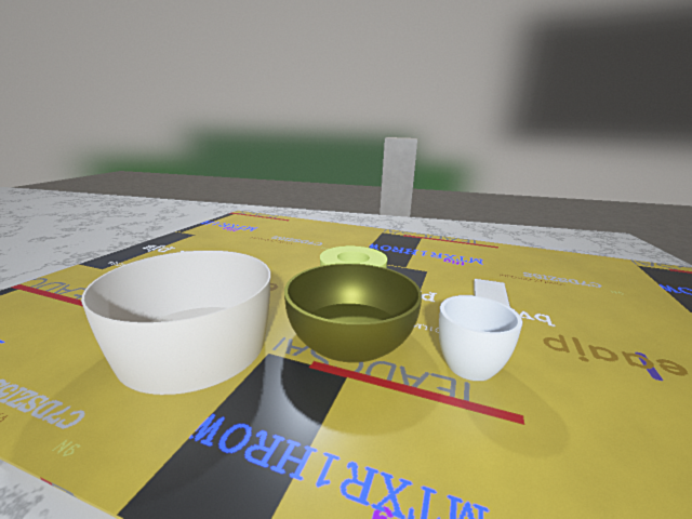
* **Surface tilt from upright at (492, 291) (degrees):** 90
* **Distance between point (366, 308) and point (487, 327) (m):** 0.089
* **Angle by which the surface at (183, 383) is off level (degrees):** 79
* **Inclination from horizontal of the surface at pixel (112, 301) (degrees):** 83
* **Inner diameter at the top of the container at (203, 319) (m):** 0.102
